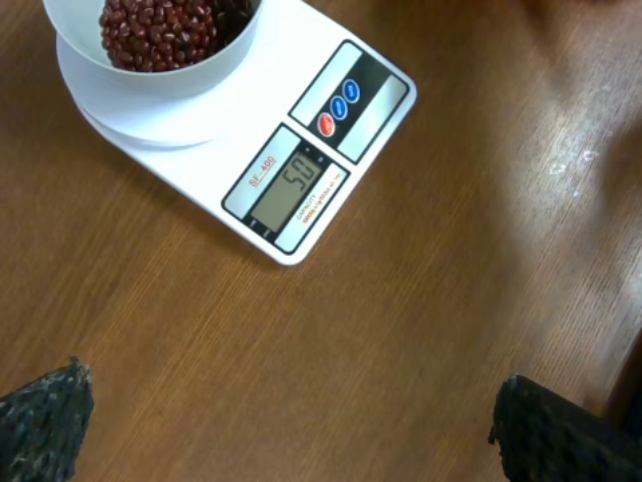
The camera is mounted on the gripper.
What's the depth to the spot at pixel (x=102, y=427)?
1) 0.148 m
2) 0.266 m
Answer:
2) 0.266 m
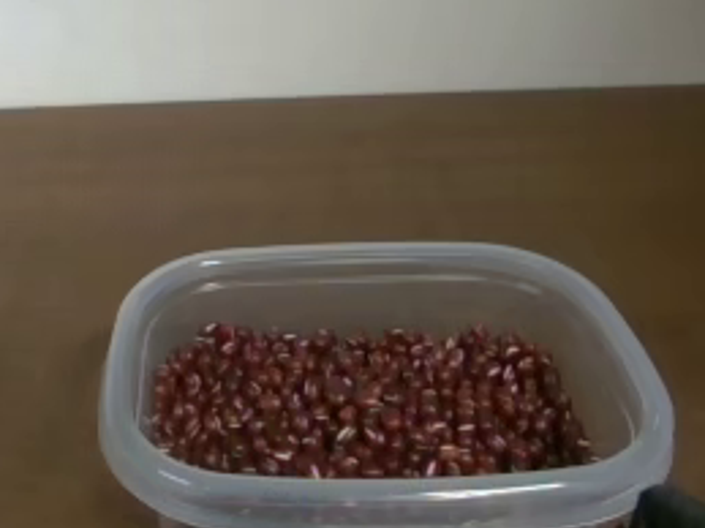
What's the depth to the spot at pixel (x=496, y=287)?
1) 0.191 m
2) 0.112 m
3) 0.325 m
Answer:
3) 0.325 m
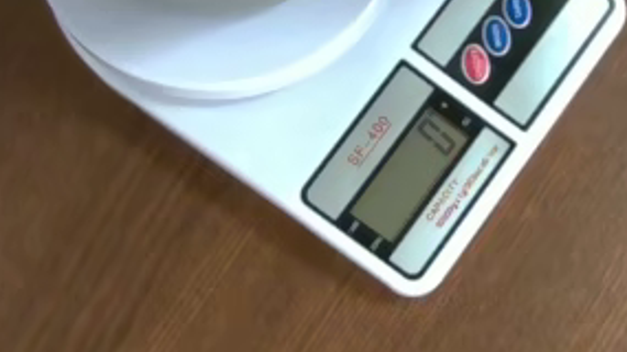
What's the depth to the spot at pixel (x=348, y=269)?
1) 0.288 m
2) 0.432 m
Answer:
1) 0.288 m
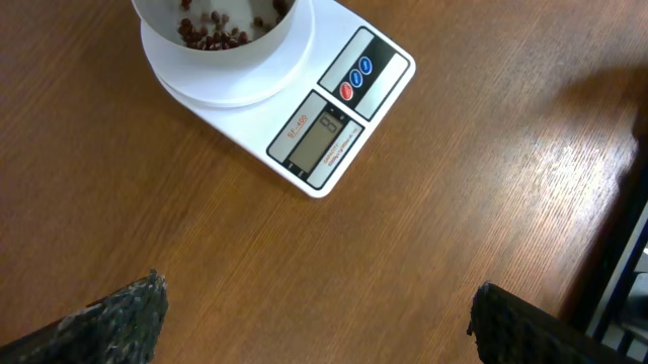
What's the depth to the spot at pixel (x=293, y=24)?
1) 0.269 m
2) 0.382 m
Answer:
1) 0.269 m
